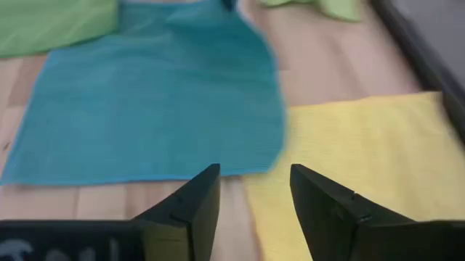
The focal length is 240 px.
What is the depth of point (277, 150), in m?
0.266
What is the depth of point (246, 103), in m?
0.294
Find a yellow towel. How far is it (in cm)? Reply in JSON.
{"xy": [378, 142], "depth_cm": 28.5}
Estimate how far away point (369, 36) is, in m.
0.378
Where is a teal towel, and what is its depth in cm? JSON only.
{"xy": [155, 104], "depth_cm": 28.1}
